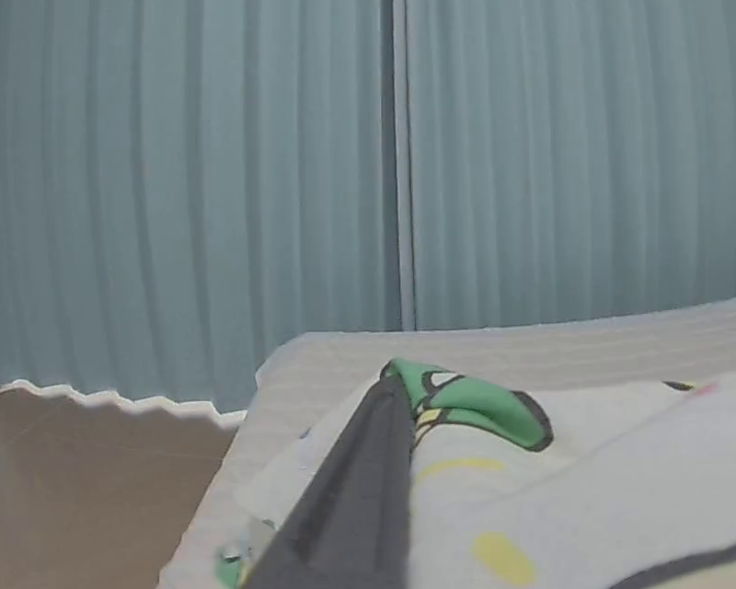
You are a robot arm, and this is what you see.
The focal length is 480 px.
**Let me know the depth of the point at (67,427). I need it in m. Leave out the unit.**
1.5

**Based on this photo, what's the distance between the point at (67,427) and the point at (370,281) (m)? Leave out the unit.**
1.1

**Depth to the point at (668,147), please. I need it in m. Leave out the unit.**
1.3

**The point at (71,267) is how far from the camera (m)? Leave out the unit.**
1.5

